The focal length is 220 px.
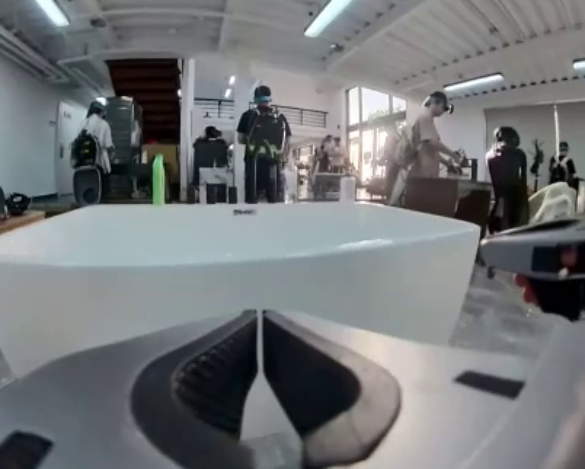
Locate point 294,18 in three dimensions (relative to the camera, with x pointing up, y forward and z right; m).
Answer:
(2.671, 1.982, 0.121)

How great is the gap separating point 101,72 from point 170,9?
77.44 inches

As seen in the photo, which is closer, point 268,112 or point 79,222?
point 79,222

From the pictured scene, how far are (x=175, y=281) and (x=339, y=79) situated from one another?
14.329 feet

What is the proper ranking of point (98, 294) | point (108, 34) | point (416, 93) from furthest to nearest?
point (416, 93) > point (108, 34) > point (98, 294)

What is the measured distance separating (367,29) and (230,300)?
347.5cm

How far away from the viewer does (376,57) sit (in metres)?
2.913

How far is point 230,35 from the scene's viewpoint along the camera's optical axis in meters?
2.270

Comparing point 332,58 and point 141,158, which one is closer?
point 141,158

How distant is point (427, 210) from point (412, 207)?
132mm

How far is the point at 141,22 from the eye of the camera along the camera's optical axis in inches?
63.19

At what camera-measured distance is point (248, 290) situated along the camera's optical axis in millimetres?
349

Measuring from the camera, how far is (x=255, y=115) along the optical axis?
179.9cm

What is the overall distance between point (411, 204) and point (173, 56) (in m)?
3.617

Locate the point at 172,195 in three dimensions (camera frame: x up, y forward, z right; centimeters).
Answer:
(53.9, 287.6, -175.1)

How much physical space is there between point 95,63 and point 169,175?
225.8 cm

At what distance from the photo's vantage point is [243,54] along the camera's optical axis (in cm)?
261.7

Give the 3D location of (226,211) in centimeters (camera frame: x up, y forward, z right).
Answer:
(9.2, 89.0, -27.8)

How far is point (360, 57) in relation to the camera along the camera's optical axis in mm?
2955

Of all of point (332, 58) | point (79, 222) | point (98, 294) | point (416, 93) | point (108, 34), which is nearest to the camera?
point (98, 294)

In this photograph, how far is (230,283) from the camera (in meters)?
0.334

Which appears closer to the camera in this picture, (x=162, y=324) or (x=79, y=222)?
(x=162, y=324)

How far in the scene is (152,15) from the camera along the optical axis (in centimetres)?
152.7
